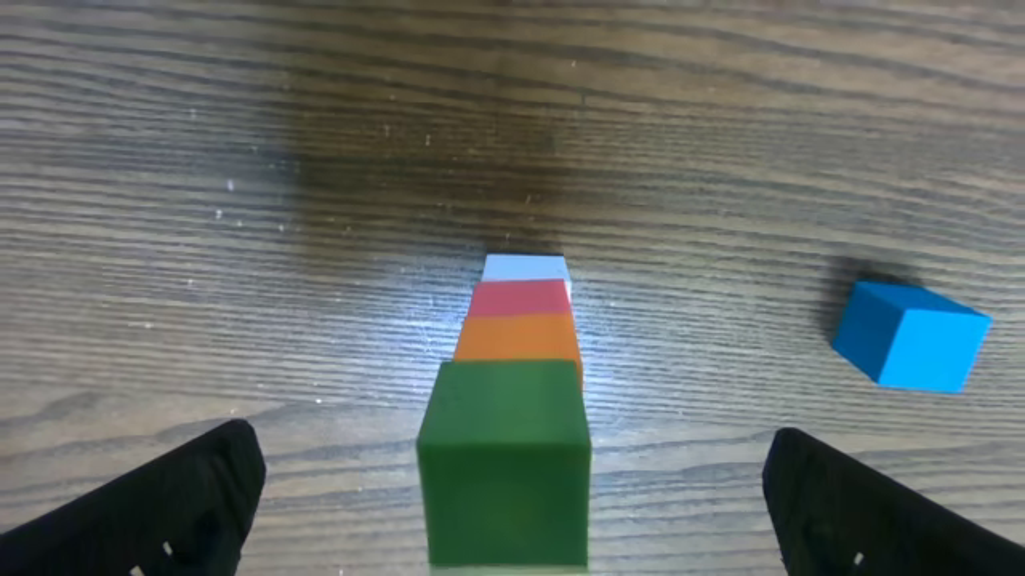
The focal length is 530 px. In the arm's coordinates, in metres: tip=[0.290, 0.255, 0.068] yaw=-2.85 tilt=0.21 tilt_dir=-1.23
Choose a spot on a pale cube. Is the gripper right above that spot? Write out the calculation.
Pale cube: pixel (527, 266)
Spot straight below the gripper: (511, 454)
Gap right in the image ≈ 0.003 m
Gap up in the image ≈ 0.020 m
Image right, in the arm's axes = (cos(yaw), sin(yaw)) = (cos(-2.85), sin(-2.85)) = (-0.958, -0.287)
Image up, in the arm's axes = (-sin(yaw), cos(yaw)) = (0.287, -0.958)
Move = gap right * image right + gap up * image up = 0.003 * (-0.958, -0.287) + 0.020 * (0.287, -0.958) = (0.003, -0.020) m
Target = tip + move = (0.290, 0.255) + (0.003, -0.020) = (0.293, 0.235) m
Distance to move = sqrt(0.003^2 + (-0.020)^2) = 0.02022 m
Lined up (within 0.02 m)? 0.02022 >= 0.02, so no
